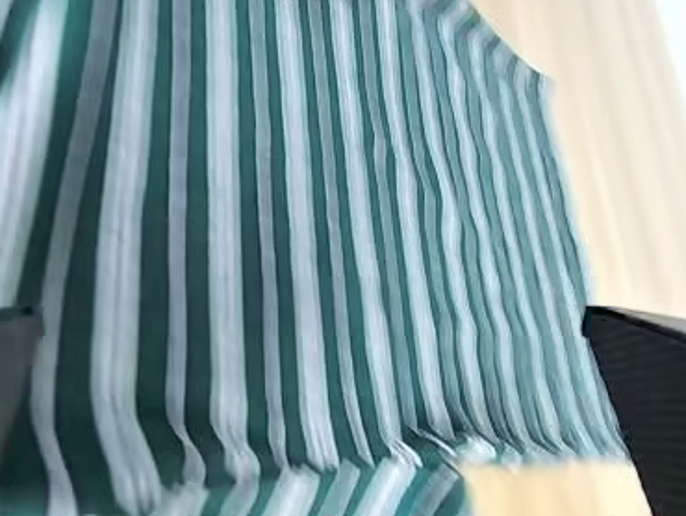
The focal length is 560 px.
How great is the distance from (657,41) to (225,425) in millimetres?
826

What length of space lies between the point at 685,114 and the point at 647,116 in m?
0.17

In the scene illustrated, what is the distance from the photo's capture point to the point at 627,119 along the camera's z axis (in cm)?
62.4

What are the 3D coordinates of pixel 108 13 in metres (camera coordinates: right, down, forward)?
(-0.082, -0.085, 0.190)

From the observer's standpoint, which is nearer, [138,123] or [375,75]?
[138,123]

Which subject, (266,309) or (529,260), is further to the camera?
(529,260)

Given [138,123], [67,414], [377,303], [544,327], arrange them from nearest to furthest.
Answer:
[67,414], [138,123], [377,303], [544,327]

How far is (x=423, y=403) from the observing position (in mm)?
263

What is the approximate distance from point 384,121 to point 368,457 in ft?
0.57

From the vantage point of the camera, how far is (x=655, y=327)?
84 millimetres

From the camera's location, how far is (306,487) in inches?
7.77

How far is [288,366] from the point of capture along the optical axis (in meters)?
0.21

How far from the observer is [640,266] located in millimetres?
537

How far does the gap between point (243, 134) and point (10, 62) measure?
0.09m

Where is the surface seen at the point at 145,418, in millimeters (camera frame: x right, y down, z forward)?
(-59, 48, 160)

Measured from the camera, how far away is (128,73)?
19.2cm

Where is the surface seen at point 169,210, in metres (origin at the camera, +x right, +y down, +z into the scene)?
(-0.060, -0.017, 0.190)

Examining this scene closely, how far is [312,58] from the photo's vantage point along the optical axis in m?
0.28

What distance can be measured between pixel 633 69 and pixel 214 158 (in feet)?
2.04

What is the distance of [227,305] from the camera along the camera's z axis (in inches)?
7.79

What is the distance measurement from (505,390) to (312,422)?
143 millimetres

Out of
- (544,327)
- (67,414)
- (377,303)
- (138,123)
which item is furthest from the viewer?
(544,327)
